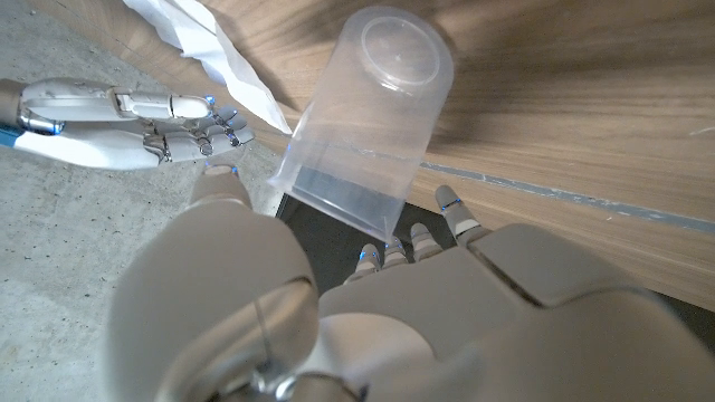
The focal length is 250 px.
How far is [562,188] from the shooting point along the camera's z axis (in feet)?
0.65

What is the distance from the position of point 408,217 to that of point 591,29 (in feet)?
1.69

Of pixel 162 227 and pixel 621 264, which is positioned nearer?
pixel 621 264

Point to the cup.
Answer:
[364,117]

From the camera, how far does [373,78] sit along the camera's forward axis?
0.12m

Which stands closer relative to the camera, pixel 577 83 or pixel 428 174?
pixel 577 83

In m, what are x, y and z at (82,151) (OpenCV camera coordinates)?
(-0.244, -0.047, 0.225)

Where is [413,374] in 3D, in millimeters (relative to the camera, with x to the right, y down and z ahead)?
(13, 32, 52)

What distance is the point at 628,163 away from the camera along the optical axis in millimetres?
139

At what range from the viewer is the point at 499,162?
20.7 cm

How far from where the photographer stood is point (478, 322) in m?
0.06

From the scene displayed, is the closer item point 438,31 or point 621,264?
point 438,31

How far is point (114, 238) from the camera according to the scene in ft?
2.33

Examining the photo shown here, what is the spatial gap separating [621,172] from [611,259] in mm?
228

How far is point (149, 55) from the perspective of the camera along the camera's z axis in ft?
1.45

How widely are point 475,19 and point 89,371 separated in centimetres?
119.2

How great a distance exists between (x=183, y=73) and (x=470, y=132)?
49.9 cm

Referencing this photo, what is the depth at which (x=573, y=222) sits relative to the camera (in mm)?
252
